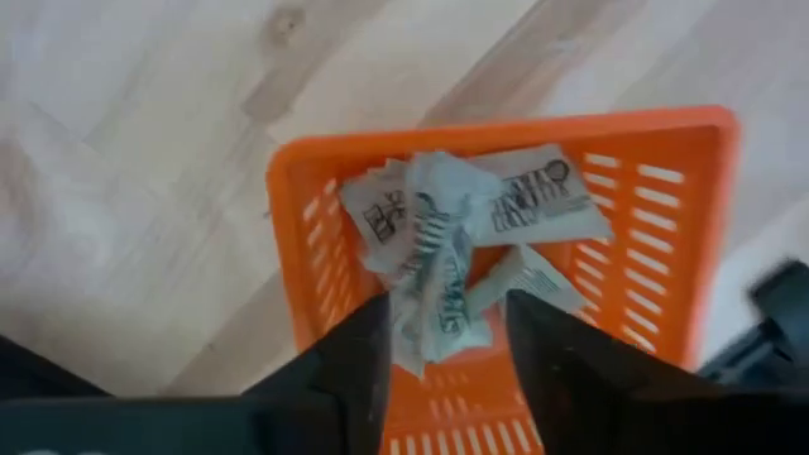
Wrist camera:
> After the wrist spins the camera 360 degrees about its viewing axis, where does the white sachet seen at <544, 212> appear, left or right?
right
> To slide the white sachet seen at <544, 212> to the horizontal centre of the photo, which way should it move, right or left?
left
